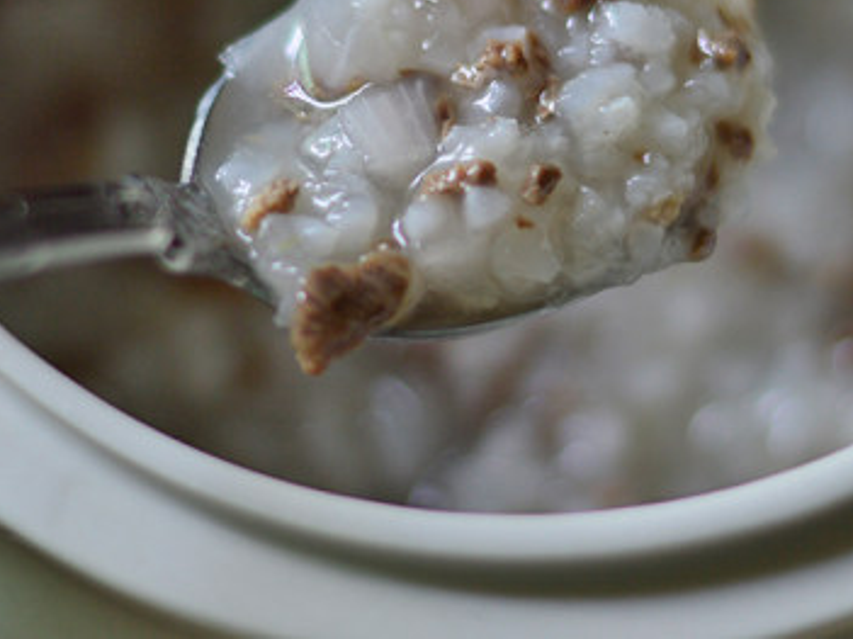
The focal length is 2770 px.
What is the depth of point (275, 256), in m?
0.20
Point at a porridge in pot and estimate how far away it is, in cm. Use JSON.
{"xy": [657, 365], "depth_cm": 24.6}
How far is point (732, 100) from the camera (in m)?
0.21
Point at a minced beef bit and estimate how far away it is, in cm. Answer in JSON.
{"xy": [346, 307], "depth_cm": 19.9}
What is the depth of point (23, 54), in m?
0.24
